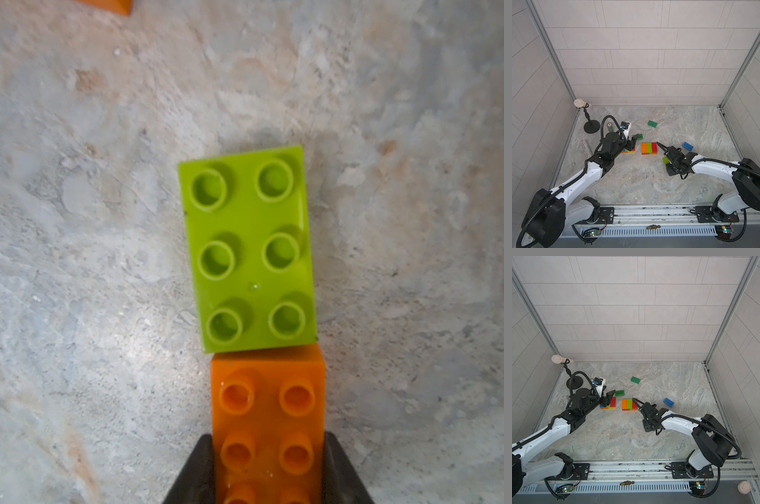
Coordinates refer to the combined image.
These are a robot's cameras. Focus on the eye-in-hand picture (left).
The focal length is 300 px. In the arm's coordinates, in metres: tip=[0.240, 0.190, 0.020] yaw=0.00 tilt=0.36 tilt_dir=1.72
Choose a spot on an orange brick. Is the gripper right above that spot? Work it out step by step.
Orange brick: pixel (266, 409)
Going straight down, the gripper lands at: (264, 447)
Gap right in the image ≈ 0.001 m
Gap up in the image ≈ 0.018 m
Image right, in the arm's axes = (cos(yaw), sin(yaw)) = (cos(0.00), sin(0.00)) = (1.000, 0.000)
Image up, in the arm's axes = (-sin(yaw), cos(yaw)) = (0.000, 1.000)
Move = gap right · image right + gap up · image up = 0.001 · (1.000, 0.000) + 0.018 · (0.000, 1.000) = (0.001, 0.018) m
New position = tip + move = (0.240, 0.190) + (0.001, 0.018) = (0.241, 0.208) m
Length of the move = √(0.001² + 0.018²) = 0.018 m
Lined up (within 0.02 m)? 0.018 < 0.02, so yes
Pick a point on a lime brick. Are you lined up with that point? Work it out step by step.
Lime brick: pixel (248, 247)
Going straight down, the gripper lands at: (264, 447)
Gap right in the image ≈ -0.003 m
Gap up in the image ≈ 0.059 m
Image right, in the arm's axes = (cos(yaw), sin(yaw)) = (cos(0.00), sin(0.00)) = (1.000, 0.000)
Image up, in the arm's axes = (-sin(yaw), cos(yaw)) = (0.000, 1.000)
Move = gap right · image right + gap up · image up = -0.003 · (1.000, 0.000) + 0.059 · (0.000, 1.000) = (-0.003, 0.059) m
New position = tip + move = (0.240, 0.190) + (-0.003, 0.059) = (0.237, 0.249) m
Length of the move = √((-0.003)² + 0.059²) = 0.059 m
Lined up (within 0.02 m)? 0.059 ≥ 0.02, so no
